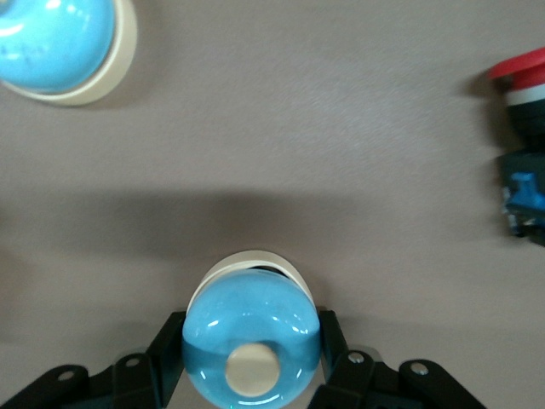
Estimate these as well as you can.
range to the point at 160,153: 14.7 cm.
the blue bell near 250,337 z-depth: 11.5 cm.
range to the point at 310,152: 14.7 cm.
